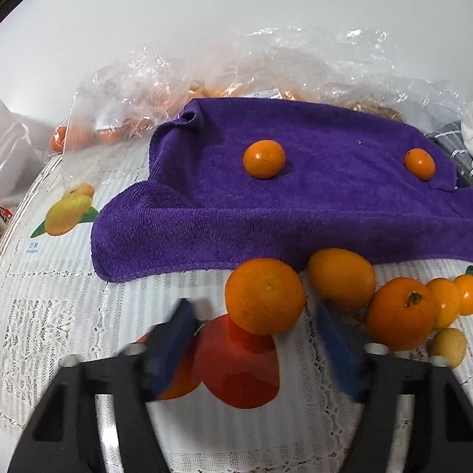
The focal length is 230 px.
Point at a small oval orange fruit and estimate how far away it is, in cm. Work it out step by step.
Location: (263, 160)
Edges: (242, 159), (285, 159)
Apparent span = 285 - 242 = 43 px
Physical span ≈ 3.4 cm
Depth = focal length · physical span / apparent span = 230 · 3.4 / 43 = 18.2 cm
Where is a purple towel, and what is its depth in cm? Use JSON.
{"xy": [344, 189], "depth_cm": 19.1}
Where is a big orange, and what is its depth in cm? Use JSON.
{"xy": [401, 317], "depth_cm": 9.3}
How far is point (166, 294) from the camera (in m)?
0.127
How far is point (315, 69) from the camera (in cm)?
26.8
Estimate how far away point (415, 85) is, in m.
0.231
